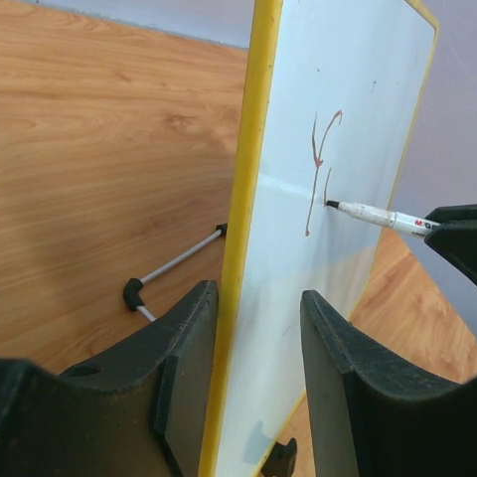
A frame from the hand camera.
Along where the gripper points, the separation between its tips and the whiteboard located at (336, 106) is seven centimetres.
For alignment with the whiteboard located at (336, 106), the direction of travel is right.
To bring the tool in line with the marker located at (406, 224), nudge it right.
